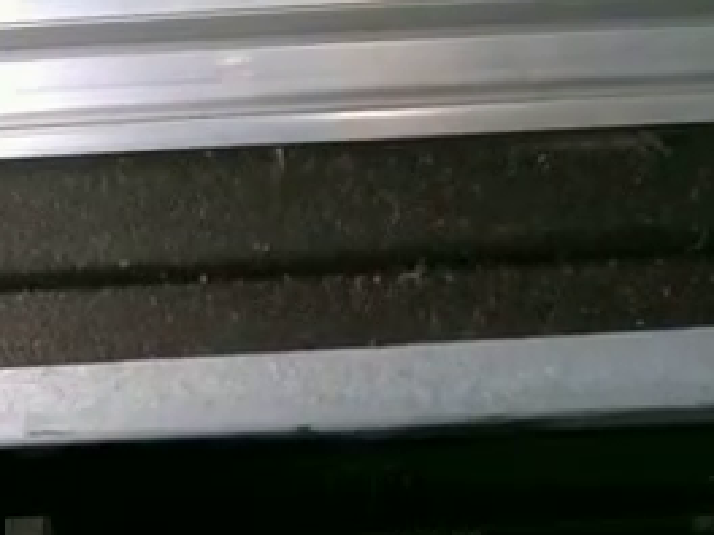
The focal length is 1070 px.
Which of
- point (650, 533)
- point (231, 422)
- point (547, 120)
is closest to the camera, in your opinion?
point (231, 422)

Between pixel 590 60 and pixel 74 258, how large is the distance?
20.7cm

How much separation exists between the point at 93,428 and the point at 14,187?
0.02m

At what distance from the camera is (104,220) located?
6.8 centimetres

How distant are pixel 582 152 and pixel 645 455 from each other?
156 millimetres

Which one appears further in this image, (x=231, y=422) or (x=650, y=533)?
(x=650, y=533)

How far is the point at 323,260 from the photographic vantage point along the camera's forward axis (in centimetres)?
6.8

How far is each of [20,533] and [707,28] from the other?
0.19m

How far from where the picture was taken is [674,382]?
68 millimetres

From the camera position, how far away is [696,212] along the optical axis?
68mm

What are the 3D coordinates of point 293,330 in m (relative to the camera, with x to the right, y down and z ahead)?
(-0.004, 0.004, 0.068)

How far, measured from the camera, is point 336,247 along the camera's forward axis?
6.8 centimetres

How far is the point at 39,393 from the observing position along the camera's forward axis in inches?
2.65

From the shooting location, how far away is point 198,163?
0.226 feet

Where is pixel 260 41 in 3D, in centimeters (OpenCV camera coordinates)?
(-2.3, -5.3, 25.7)

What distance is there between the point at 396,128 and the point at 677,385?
18.9 centimetres

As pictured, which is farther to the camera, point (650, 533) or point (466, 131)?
point (466, 131)

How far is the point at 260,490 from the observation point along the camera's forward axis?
211 millimetres

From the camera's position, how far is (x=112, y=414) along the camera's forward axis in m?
0.07

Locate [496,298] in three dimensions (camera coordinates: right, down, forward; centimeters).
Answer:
(0.9, 0.2, 6.9)

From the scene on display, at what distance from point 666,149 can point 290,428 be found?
0.098 feet

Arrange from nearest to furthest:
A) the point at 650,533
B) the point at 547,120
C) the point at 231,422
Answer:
the point at 231,422
the point at 650,533
the point at 547,120

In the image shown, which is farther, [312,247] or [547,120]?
[547,120]
